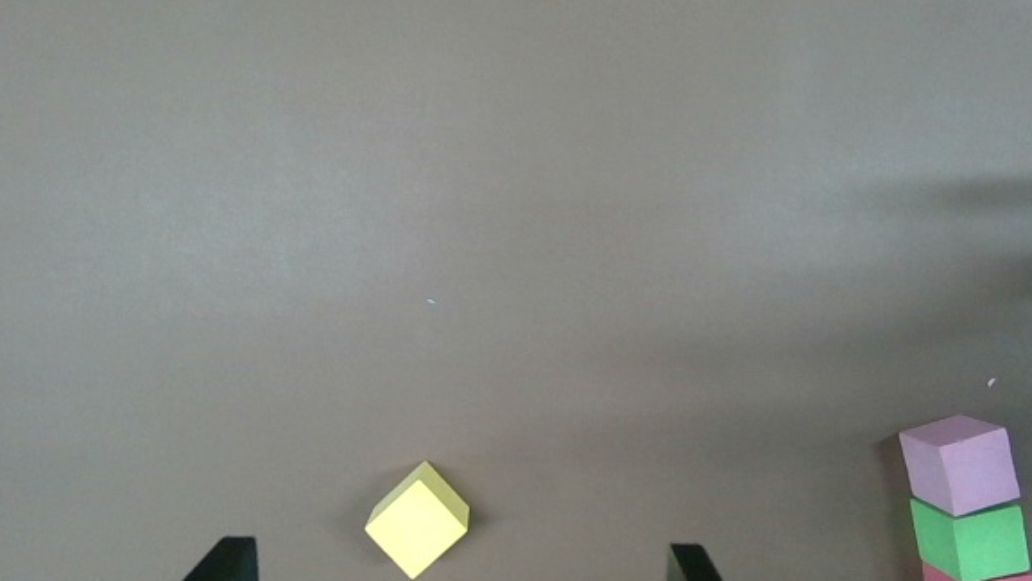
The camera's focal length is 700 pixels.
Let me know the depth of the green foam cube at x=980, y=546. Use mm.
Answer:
589 mm
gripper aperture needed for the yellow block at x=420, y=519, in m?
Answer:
0.077 m
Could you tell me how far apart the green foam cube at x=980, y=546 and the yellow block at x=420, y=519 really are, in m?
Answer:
0.479 m
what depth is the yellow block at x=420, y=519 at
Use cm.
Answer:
57.8 cm
